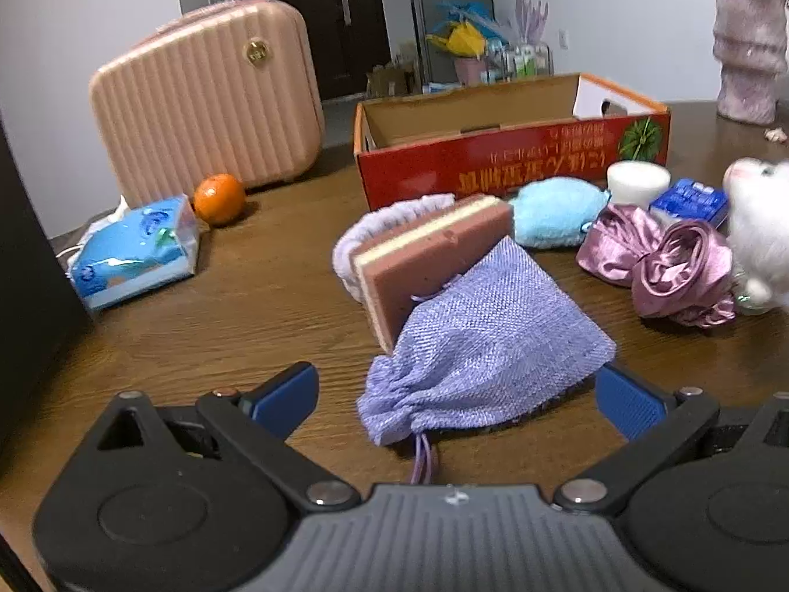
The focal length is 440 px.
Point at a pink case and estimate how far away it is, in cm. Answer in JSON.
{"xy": [205, 97], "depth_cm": 44.1}
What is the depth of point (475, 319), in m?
0.218
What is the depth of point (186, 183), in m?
0.491
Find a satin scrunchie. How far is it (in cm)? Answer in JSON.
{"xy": [665, 265], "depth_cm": 24.8}
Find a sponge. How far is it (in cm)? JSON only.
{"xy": [432, 260], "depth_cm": 24.5}
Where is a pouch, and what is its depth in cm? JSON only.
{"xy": [485, 341], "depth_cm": 21.1}
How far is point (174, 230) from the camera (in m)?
0.355
